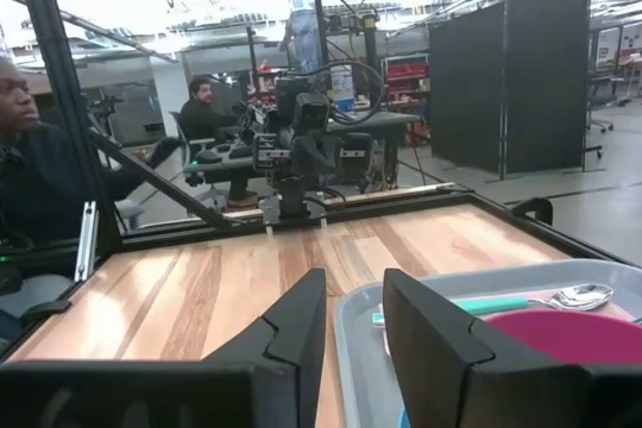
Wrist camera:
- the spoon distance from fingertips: 411 mm
